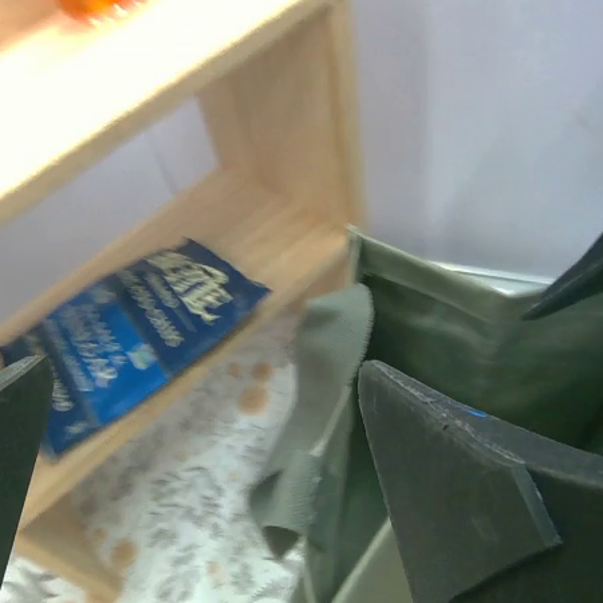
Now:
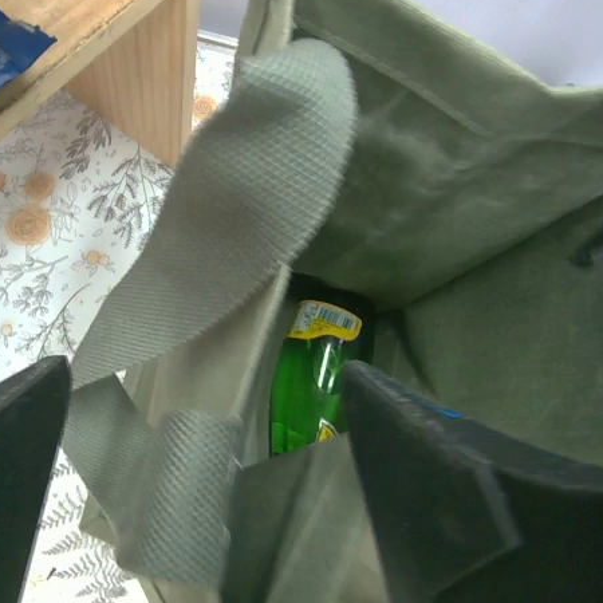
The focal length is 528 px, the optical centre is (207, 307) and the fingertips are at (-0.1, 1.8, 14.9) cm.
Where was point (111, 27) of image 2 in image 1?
[307, 278]
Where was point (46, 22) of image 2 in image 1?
[269, 279]
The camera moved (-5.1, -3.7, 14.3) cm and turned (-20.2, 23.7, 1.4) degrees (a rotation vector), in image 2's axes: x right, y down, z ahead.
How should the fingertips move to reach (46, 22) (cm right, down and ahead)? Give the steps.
In image 1: (269, 279)
Lens distortion: small
Without the rotation = (269, 279) rotated by (20.2, -23.7, -1.4) degrees = (35, 73)
Parallax in y = 73 - 22 = 51 px
Pixels from centre = 73 - 307 = -234 px
Depth = (focal length * move down - pixels from centre * move ahead) / parallax = (528 * (-3.7) - (-234) * 14.3) / 51 = (-1953.6 - (-3346.2)) / 51 = 1392.6 / 51 = 27.3 cm
Right of the camera ~ -8.4 cm
Down from the camera ~ -15.0 cm
From the fingertips = (right, down, depth) - fingertips = (-8.4, -15.0, 27.3) - (-0.1, 1.8, 14.9) = (-8.3, -16.8, 12.4) cm
Between the fingers? no
